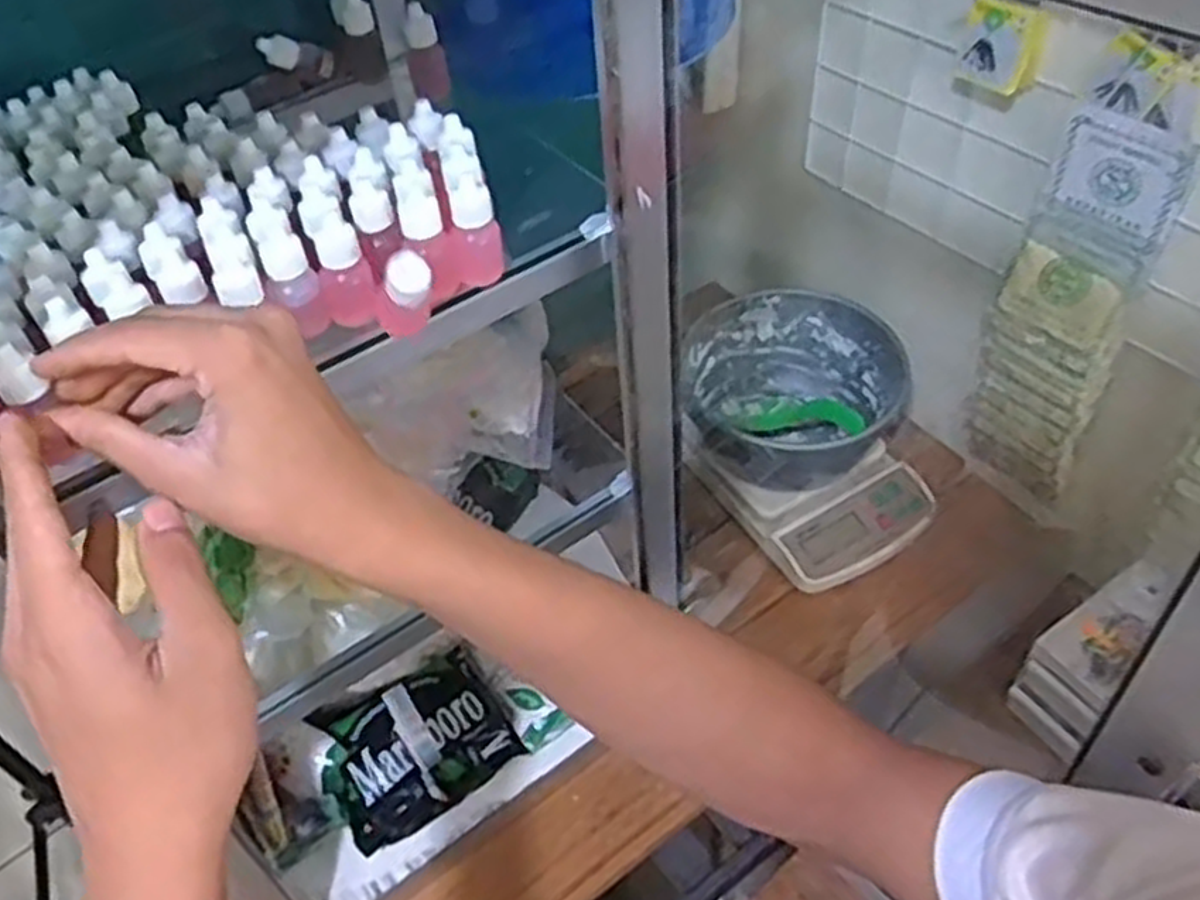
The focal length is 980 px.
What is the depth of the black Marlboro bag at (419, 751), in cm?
71.3
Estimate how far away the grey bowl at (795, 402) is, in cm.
89.4
